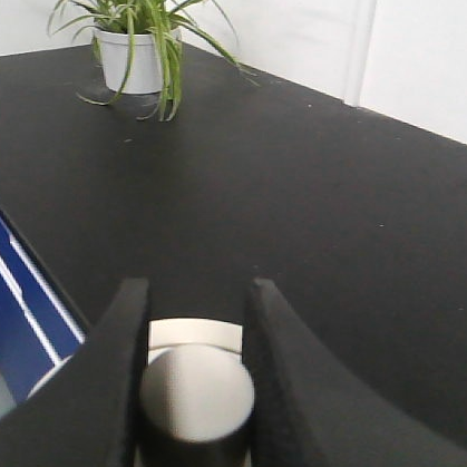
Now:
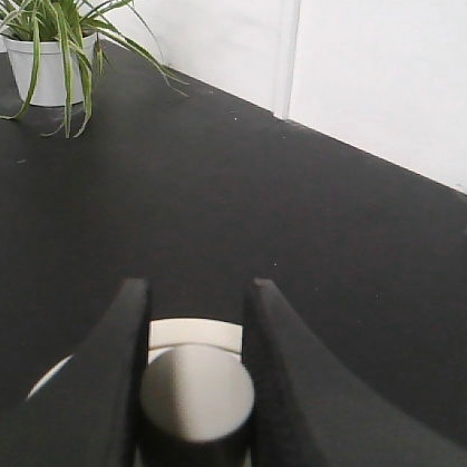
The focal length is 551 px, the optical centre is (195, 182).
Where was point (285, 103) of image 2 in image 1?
[357, 91]
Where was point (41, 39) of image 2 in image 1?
[135, 31]
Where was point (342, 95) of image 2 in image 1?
[415, 83]
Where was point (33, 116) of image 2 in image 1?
[124, 103]
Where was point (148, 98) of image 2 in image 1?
[224, 87]
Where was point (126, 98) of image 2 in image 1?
[204, 87]
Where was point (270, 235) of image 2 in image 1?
[368, 203]
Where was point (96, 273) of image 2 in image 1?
[225, 231]
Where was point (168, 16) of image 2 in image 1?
[237, 11]
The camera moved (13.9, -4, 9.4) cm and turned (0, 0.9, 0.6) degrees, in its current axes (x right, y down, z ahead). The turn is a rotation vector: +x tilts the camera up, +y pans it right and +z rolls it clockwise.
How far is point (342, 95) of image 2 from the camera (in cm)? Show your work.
In image 1: (415, 83)
Lens distortion: small
Without the rotation = (415, 83) rotated by (0, -0.9, -0.6) degrees = (404, 81)
Disparity in x = 404 - 342 = 62 px
Pixels from centre = 404 - 195 = 209 px
Depth = (focal length * move right - pixels from centre * move ahead) / disparity = (551 * 13.9 - 209 * 9.4) / 62 = (7658.9 - 1964.6) / 62 = 5694.3 / 62 = 91.8 cm
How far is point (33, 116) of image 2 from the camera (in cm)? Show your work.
In image 1: (124, 103)
Lens distortion: small
Without the rotation = (124, 103) rotated by (0, -0.9, -0.6) degrees = (114, 104)
Disparity in x = 114 - 33 = 81 px
Pixels from centre = 114 - 195 = -81 px
Depth = (focal length * move right - pixels from centre * move ahead) / disparity = (551 * 13.9 - (-81) * 9.4) / 81 = (7658.9 - (-761.4)) / 81 = 8420.3 / 81 = 104.0 cm
